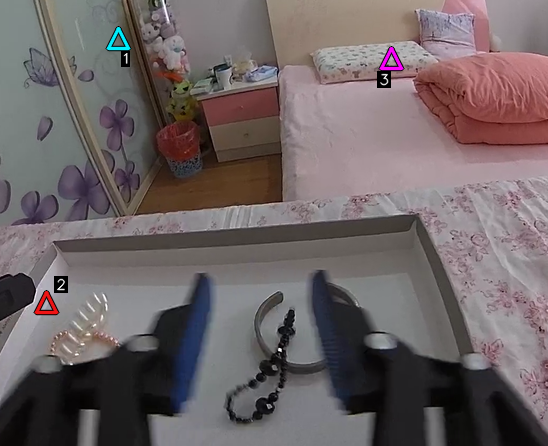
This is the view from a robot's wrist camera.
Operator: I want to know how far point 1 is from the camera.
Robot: Close to 1537 mm.
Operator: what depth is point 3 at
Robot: Maybe 1439 mm.
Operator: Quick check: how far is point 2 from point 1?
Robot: roughly 1875 mm
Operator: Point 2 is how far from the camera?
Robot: Roughly 240 mm.
